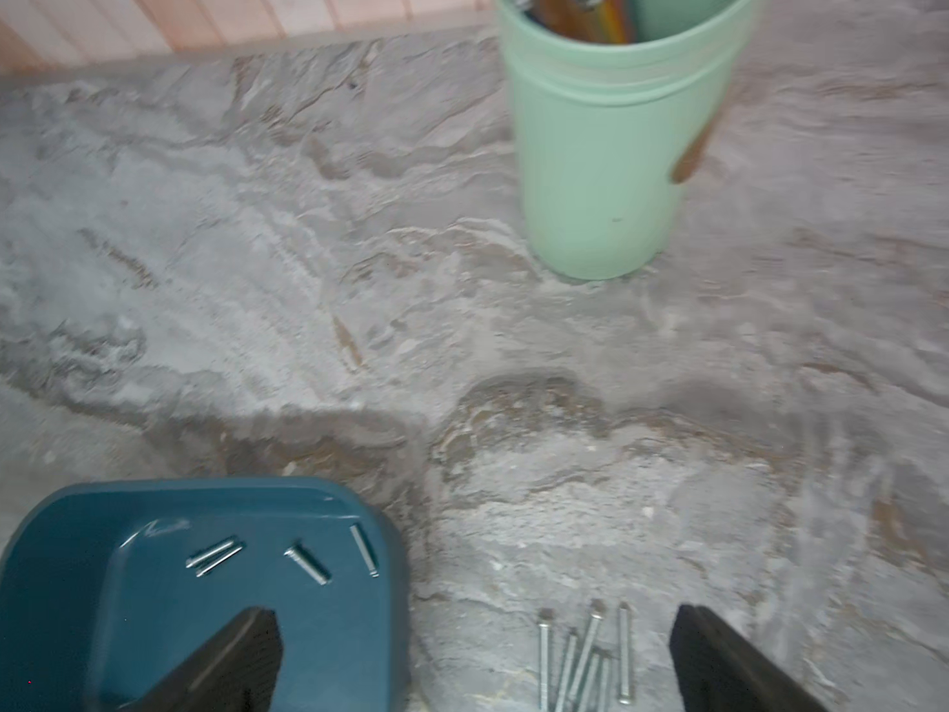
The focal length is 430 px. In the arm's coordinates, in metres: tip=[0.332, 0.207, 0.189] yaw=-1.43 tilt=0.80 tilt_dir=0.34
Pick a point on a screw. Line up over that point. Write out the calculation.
Screw: at (570, 649)
Going straight down, the gripper lands at: (542, 570)
Error right in the picture ~ 0.014 m
Error up in the picture ~ -0.039 m
Picture right, in the arm's axes = (cos(yaw), sin(yaw)) = (cos(-1.43), sin(-1.43)) = (0.140, -0.990)
Picture up, in the arm's axes = (-sin(yaw), cos(yaw)) = (0.990, 0.140)
Move = error right * picture right + error up * picture up = 0.014 * (0.140, -0.990) + (-0.039) * (0.990, 0.140) = (-0.037, -0.019) m
Target = tip + move = (0.332, 0.207) + (-0.037, -0.019) = (0.295, 0.188) m
Length of the move = sqrt((-0.037)**2 + (-0.019)**2) = 0.042 m
Lined up before moving (within 0.02 m)? 0.042 >= 0.02, so no
